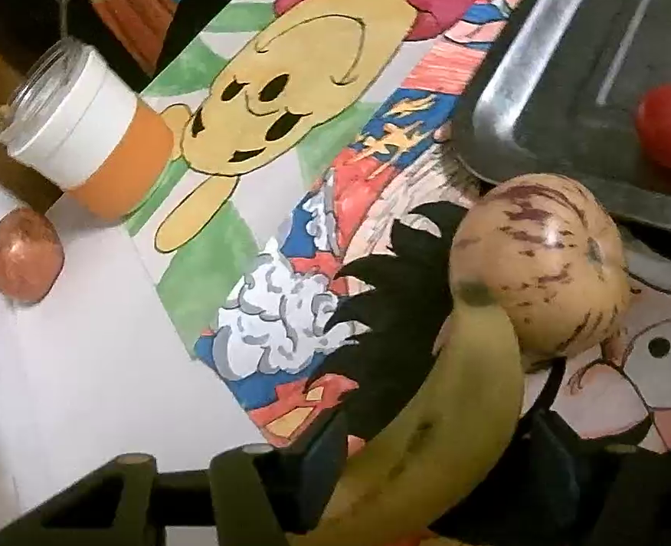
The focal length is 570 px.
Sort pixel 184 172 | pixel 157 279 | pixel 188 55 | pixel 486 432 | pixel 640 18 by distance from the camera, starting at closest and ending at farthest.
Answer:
pixel 486 432 < pixel 640 18 < pixel 157 279 < pixel 184 172 < pixel 188 55

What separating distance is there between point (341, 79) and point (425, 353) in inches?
7.38

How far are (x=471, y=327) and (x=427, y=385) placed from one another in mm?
19

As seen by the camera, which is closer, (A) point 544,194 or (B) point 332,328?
(A) point 544,194

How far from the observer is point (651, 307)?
0.159 meters

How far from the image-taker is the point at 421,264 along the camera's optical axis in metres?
0.218

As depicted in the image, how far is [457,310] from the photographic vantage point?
0.143 meters

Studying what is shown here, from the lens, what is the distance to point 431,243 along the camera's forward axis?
0.221m

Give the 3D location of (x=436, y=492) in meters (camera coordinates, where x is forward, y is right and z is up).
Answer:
(0.136, 0.024, -0.056)

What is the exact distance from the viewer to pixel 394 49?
0.303 meters

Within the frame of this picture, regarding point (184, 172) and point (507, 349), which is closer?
point (507, 349)

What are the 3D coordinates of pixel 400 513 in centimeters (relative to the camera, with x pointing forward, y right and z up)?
(13.9, 1.6, -6.3)

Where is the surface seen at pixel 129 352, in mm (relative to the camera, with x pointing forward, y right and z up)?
(295, -114, -42)

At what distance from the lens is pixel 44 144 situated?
1.010 ft

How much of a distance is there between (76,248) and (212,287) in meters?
0.183

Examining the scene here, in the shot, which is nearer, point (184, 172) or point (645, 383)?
point (645, 383)

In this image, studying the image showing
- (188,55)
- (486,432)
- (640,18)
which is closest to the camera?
(486,432)

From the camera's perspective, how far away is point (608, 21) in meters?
0.220

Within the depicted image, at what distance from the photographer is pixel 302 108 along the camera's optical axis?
1.050 ft

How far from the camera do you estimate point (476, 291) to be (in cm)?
14.7

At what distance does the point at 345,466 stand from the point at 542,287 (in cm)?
7.2

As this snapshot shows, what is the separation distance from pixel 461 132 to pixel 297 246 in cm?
8.7

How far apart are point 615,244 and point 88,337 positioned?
29.8 centimetres
